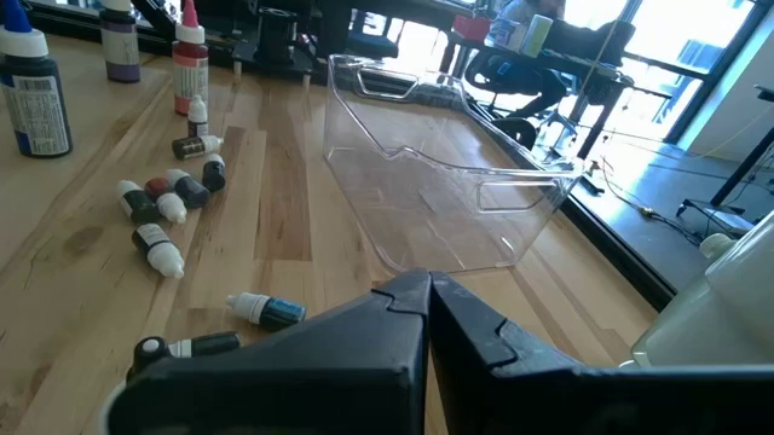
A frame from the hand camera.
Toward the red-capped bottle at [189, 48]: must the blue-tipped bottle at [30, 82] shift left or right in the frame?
right
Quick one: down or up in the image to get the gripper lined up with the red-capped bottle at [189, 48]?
up
